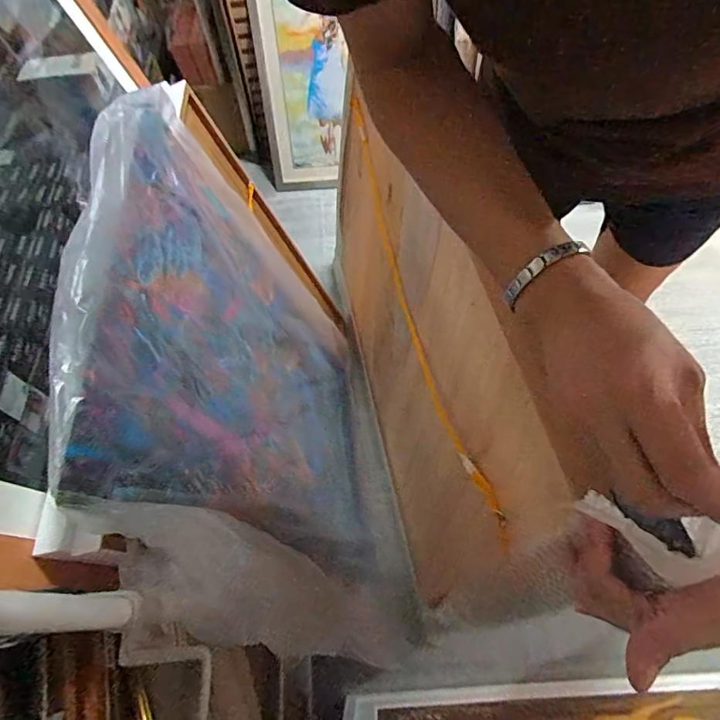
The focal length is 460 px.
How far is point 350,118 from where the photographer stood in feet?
3.174

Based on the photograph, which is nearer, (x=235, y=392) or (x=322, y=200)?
(x=235, y=392)

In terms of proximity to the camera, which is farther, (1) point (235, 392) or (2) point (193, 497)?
(1) point (235, 392)

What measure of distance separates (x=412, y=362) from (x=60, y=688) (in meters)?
0.589

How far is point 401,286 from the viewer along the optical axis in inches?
31.09

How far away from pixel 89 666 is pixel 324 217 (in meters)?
1.375

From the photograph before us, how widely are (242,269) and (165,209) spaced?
18.4 cm

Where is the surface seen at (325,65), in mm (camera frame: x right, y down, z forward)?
(-104, -890, 1400)

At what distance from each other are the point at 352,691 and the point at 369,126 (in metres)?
1.035

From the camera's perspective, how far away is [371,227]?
93.9cm

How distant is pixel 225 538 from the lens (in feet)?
1.317

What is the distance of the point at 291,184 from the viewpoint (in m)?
1.572

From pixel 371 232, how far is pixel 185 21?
1101mm

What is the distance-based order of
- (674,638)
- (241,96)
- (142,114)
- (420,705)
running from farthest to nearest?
1. (241,96)
2. (420,705)
3. (142,114)
4. (674,638)

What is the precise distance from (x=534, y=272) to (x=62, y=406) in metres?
0.340

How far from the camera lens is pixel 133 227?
475 millimetres

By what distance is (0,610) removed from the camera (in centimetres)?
21.1

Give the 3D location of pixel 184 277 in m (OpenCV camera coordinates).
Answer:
(-0.206, -0.097, 0.544)

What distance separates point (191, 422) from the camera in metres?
0.471

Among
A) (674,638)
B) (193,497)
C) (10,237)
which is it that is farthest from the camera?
(10,237)

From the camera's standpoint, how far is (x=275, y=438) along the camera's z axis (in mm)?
640

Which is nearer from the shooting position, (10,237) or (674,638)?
(674,638)

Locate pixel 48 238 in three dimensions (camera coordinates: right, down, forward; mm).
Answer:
(-418, -163, 621)
